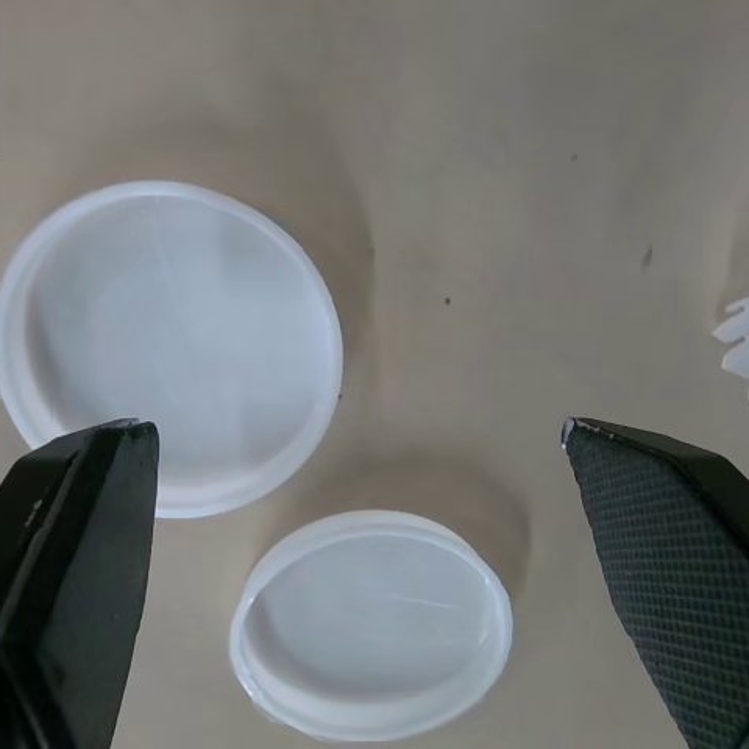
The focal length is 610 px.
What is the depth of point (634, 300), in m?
0.12
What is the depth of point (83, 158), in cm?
10.0
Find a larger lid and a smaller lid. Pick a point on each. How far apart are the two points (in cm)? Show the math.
Larger lid: at (167, 342), depth: about 11.4 cm
Smaller lid: at (369, 621), depth: about 13.7 cm
Offset in the image plane: about 7.3 cm
Depth offset = 13.7 - 11.4 = 2.3 cm
Straight-line distance = sqrt(offset in the image plane^2 + depth offset^2) = sqrt(7.3^2 + 2.3^2) = 7.7 cm
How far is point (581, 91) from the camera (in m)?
0.10
